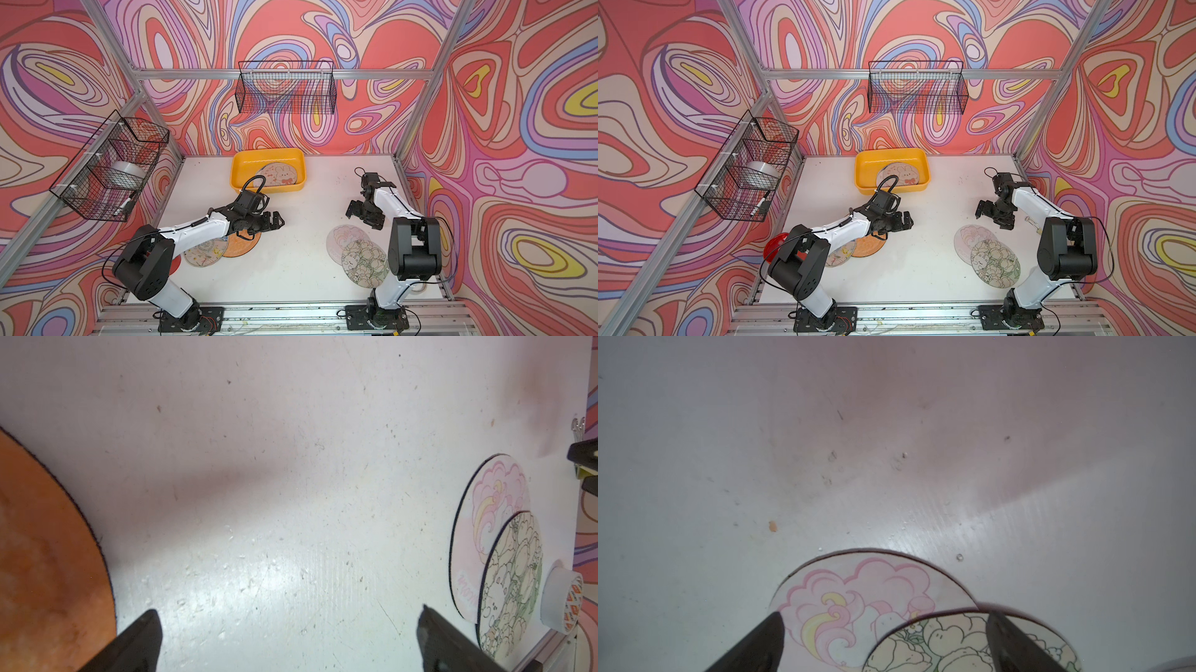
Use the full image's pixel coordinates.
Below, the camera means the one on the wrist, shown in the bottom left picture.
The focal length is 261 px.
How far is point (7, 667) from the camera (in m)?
0.10
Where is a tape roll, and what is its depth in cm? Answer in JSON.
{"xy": [562, 600], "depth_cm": 37.8}
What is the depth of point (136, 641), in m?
0.08
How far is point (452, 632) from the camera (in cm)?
7.9
